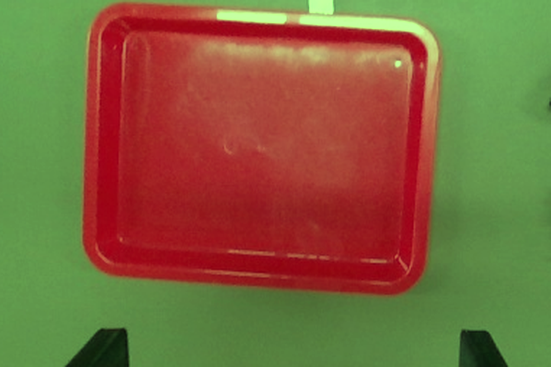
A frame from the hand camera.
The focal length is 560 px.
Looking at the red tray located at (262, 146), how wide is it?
335 millimeters

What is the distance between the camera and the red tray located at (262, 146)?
562 millimeters

